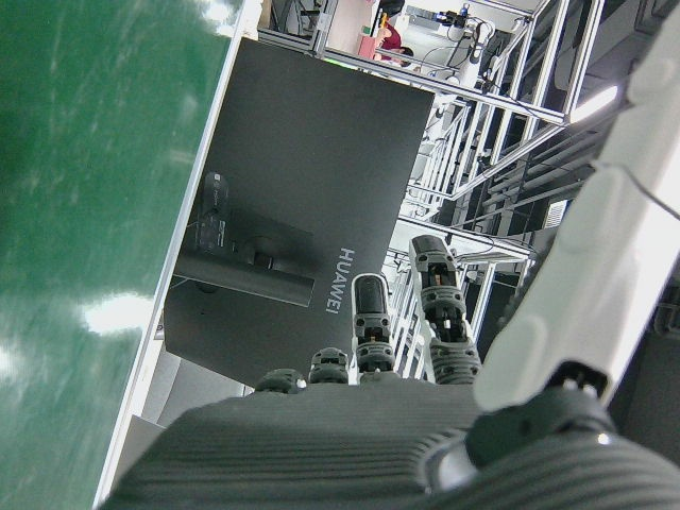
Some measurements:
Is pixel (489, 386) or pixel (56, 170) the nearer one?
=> Pixel (489, 386).
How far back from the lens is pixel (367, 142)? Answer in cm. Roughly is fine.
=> 55 centimeters.
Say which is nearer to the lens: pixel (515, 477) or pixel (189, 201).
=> Pixel (515, 477).
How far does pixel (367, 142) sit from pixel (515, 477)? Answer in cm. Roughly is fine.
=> 51 centimeters.
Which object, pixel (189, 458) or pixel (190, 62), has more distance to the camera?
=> Pixel (190, 62).
